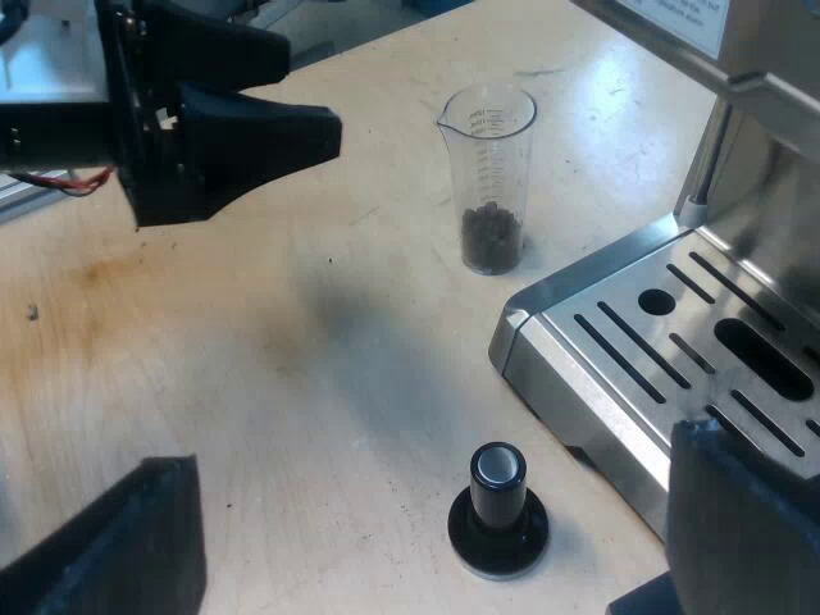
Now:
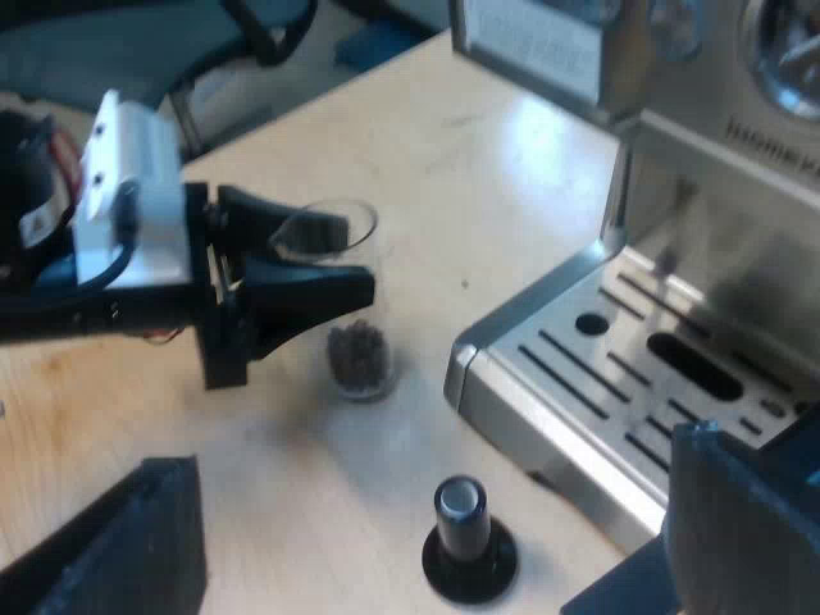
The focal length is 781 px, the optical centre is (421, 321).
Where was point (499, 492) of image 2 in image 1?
[535, 463]
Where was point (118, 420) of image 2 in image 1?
[152, 339]
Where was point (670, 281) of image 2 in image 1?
[745, 266]
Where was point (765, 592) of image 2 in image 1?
on the gripper
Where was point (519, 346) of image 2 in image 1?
[575, 315]
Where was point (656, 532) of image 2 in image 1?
hidden
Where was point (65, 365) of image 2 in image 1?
[103, 277]
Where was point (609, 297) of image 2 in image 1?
[677, 276]
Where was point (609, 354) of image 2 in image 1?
[671, 335]
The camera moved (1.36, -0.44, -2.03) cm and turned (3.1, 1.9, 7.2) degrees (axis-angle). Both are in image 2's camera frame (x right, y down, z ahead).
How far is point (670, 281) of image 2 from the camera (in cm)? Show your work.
Match in image 1: (745, 266)
Lens distortion: small
Without the rotation = (745, 266) rotated by (-3.1, -1.9, -7.2) degrees = (707, 271)
Disparity in x = 707 - 670 = 37 px
Pixels from centre = 707 - 421 = 286 px
Depth = (focal length * move right - pixels from centre * move ahead) / disparity = (781 * 1.36 - 286 * (-2.03)) / 37 = (1062.16 - (-580.58)) / 37 = 1642.74 / 37 = 44.4 cm
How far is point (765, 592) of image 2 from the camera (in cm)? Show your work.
Match in image 1: it moves with the camera, so can't triangulate
Depth ≈ 8.6 cm
